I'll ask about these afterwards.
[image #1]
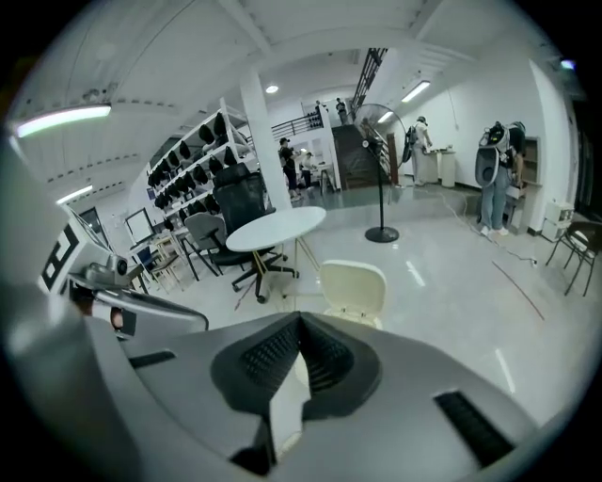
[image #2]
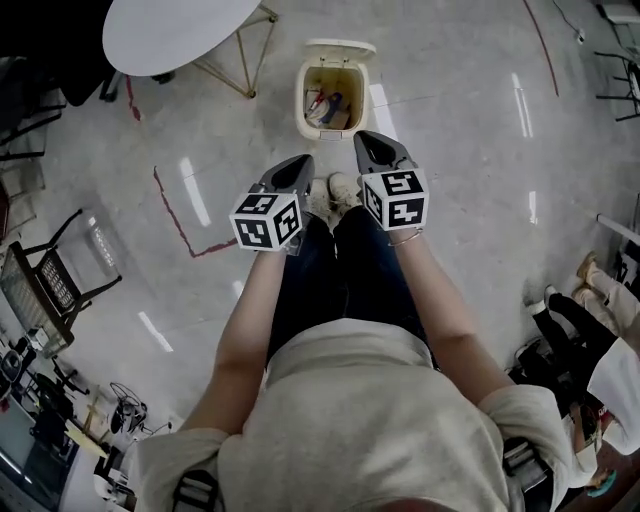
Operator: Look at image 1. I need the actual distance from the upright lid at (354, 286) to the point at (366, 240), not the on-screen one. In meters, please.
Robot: 1.39m.
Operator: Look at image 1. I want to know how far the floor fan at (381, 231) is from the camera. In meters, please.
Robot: 1.66m.
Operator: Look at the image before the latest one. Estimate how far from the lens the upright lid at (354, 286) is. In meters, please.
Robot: 0.38m.
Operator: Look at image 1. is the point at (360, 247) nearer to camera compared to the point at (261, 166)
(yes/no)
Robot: Yes.
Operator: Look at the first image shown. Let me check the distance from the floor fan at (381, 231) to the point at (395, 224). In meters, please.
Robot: 0.37m.
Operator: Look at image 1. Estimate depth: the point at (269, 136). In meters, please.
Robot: 1.64m.
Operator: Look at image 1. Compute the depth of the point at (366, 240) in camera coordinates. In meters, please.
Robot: 1.62m.
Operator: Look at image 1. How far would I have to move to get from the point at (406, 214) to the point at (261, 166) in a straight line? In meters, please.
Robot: 2.18m.
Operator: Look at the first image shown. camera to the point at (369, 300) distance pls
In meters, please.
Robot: 0.38m.
